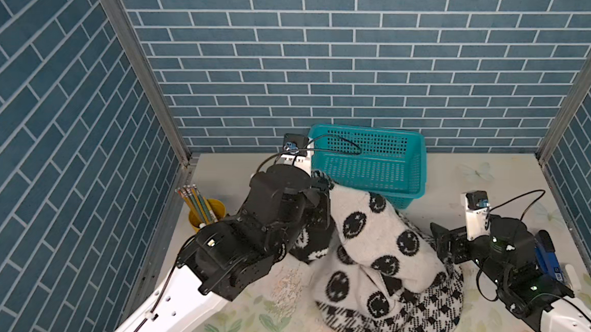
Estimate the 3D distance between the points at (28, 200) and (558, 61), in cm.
123.8
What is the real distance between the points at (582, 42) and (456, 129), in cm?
39.2
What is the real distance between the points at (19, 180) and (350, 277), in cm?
64.0
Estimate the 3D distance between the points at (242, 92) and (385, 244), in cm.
61.6
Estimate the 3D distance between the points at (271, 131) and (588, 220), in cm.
96.5
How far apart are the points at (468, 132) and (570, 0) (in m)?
0.43
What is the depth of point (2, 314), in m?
0.61
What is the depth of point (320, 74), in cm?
104.1
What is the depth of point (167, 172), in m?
1.18
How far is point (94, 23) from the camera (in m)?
0.84
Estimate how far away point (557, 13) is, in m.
0.92
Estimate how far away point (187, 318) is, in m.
0.41
